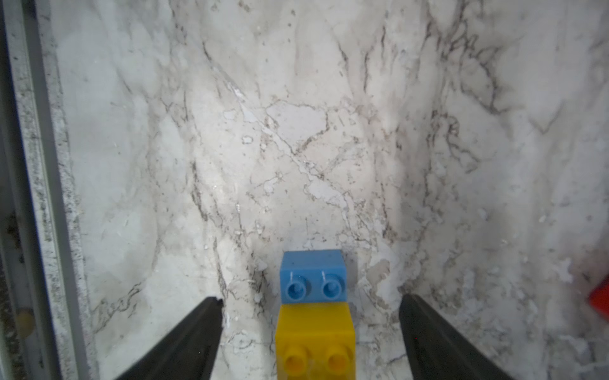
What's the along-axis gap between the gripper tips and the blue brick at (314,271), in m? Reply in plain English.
Around 0.010m forward.
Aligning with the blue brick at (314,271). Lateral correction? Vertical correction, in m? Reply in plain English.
0.003m right and 0.012m up to line up with the blue brick at (314,271).
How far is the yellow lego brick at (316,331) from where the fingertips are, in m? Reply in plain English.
It measures 0.012m.
